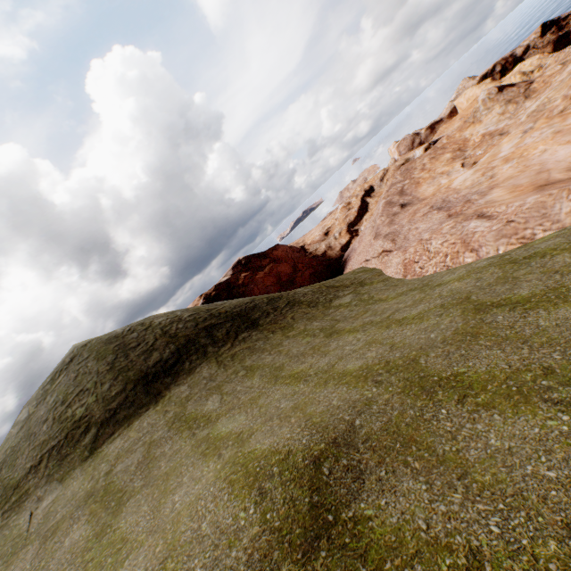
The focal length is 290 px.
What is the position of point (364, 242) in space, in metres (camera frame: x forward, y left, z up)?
(32.53, -9.00, 4.93)

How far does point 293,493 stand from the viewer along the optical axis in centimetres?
426

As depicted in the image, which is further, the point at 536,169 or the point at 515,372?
the point at 536,169

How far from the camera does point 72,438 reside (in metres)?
12.8

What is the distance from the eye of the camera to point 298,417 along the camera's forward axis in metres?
6.45

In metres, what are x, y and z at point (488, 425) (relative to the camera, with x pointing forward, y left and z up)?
(4.16, -2.96, -2.03)

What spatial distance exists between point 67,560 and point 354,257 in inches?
1195

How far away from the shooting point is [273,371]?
36.7 ft

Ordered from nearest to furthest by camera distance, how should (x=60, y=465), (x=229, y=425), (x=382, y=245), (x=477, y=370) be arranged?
(x=477, y=370), (x=229, y=425), (x=60, y=465), (x=382, y=245)

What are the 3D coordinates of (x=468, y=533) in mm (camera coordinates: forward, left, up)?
(2949, -1894, -2558)

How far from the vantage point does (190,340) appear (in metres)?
16.3

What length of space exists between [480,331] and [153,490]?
358 inches

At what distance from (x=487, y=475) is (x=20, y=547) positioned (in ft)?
44.1

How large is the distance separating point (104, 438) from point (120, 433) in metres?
0.74

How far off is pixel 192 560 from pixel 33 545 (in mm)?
8759

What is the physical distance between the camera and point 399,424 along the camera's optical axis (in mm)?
4902

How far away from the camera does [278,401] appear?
8.34 metres

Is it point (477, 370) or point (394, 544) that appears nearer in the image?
point (394, 544)

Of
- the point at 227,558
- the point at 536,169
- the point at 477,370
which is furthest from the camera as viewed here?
the point at 536,169

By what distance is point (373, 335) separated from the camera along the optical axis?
954cm

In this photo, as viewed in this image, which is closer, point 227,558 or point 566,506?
point 566,506

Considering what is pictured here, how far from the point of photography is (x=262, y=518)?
4.07 m

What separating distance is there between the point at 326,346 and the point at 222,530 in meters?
7.42
